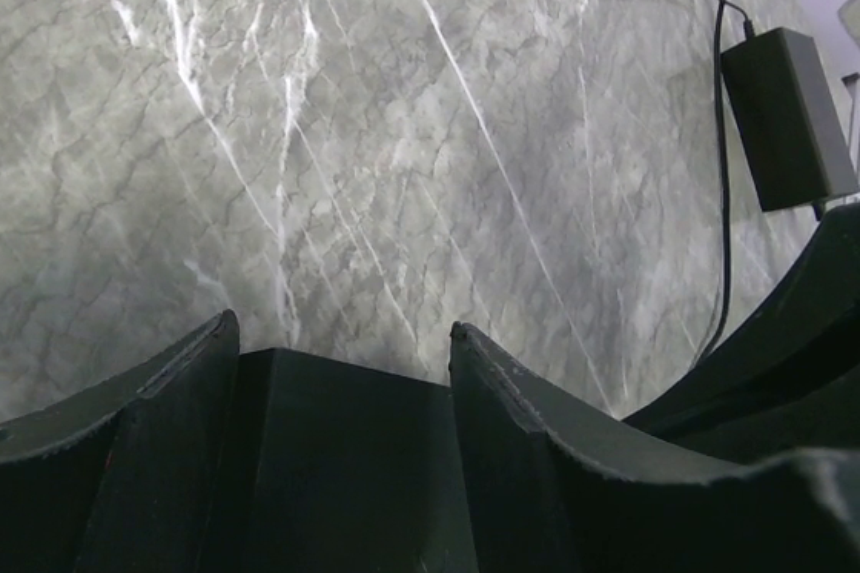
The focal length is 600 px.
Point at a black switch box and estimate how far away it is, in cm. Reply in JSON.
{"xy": [793, 142], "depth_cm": 34.8}
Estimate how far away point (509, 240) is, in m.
0.225
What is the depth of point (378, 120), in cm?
19.9
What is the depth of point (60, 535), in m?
0.066
